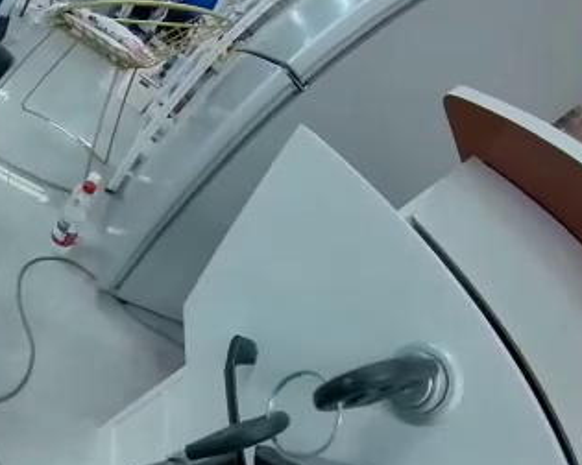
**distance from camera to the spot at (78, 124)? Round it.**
It's roughly 111 cm from the lens.

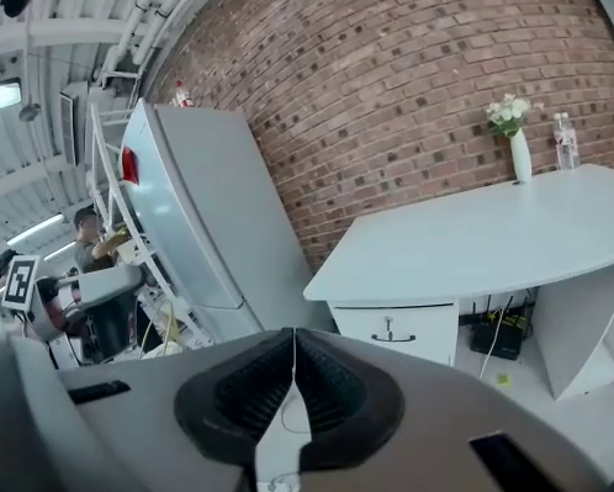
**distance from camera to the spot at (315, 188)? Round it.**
It's roughly 95 cm from the lens.

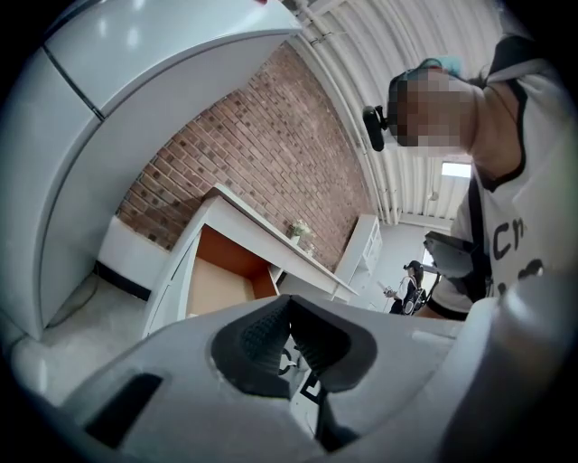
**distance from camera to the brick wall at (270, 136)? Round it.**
It's roughly 93 cm from the lens.

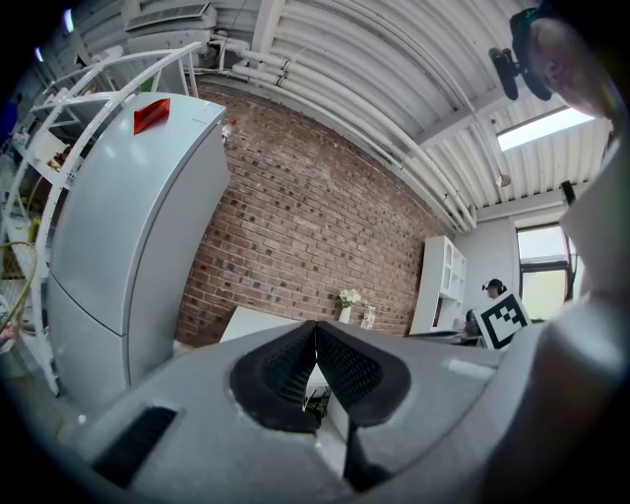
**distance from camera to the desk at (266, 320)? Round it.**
It's roughly 82 cm from the lens.

